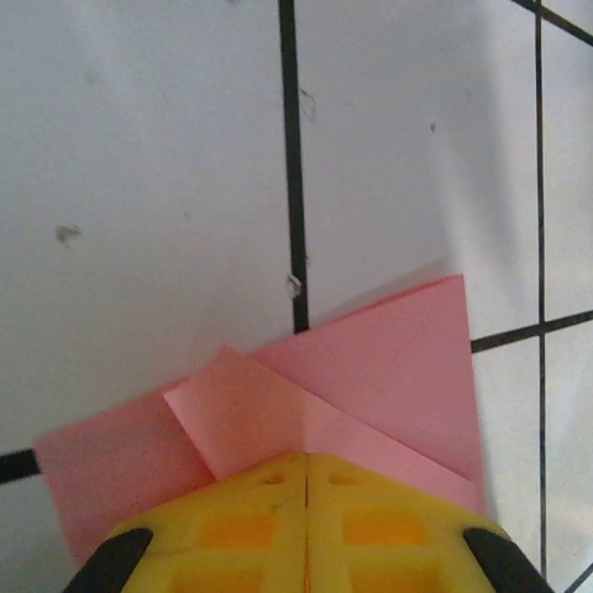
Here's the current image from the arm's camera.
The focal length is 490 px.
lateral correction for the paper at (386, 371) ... right
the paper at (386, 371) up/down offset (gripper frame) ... up: 9 mm
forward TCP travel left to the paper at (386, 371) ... 23 mm
